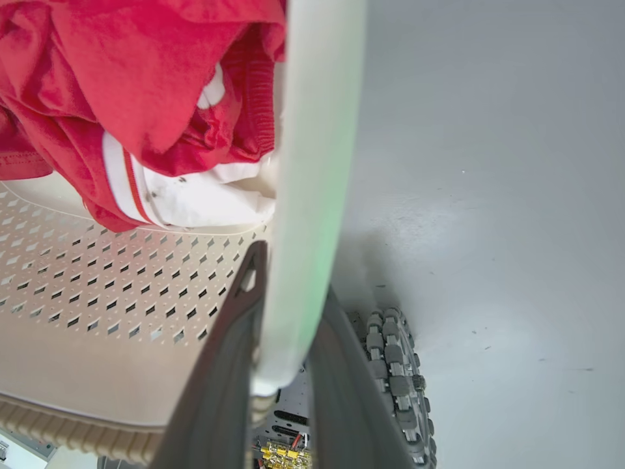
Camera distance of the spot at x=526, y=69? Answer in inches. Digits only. 12.9
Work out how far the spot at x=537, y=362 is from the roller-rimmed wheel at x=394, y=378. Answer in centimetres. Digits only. 28.0
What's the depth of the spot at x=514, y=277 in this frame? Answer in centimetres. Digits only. 43.6
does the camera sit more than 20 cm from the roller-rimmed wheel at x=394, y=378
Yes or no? yes
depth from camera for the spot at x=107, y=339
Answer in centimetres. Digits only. 16.1
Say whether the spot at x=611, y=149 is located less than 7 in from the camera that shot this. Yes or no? no
